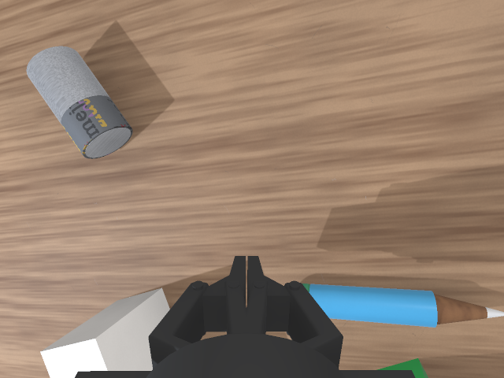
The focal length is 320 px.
| finger alignment to the marker at (394, 305) | right 7.5 cm and down 1.4 cm |
| remaining stroke from the gripper tips to the battery at (79, 101) | 5.4 cm |
| left or right from the fingertips to the spot at pixel (117, 27) | left |
| Image vertical correction to aim the gripper at the battery at (79, 101) | up |
